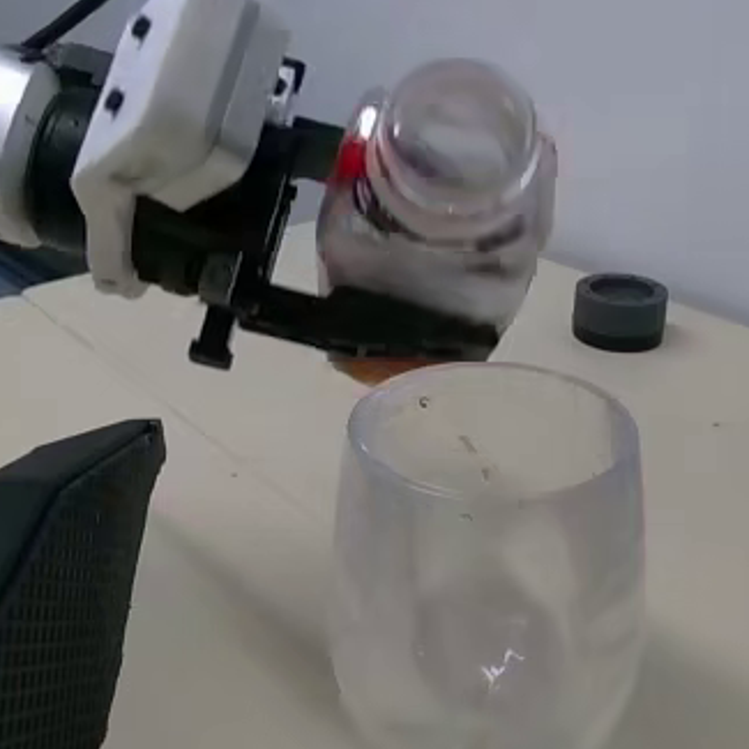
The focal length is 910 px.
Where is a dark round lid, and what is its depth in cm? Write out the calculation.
Pixel: (621, 305)
Endpoints: (572, 312), (664, 312)
Apparent size = 664 − 572 = 92 px
Real size ≈ 6.2 cm
Distance = focal length × real size ÷ apparent size = 910 × 6.2 ÷ 92 = 61.3 cm
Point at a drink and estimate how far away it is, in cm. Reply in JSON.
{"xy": [448, 252], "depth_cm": 23.0}
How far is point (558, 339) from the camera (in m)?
0.645
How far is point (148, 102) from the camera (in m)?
0.207
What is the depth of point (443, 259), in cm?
23.2
